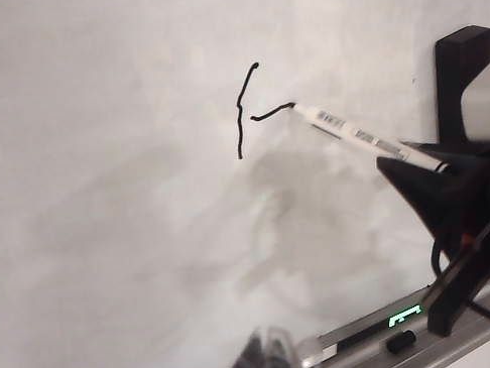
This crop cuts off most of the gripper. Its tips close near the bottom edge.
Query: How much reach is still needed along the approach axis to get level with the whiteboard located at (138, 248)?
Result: around 19.0 cm
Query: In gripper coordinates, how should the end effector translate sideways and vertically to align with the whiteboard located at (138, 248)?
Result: left 11.1 cm / down 12.5 cm
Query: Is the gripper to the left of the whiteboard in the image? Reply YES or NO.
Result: NO
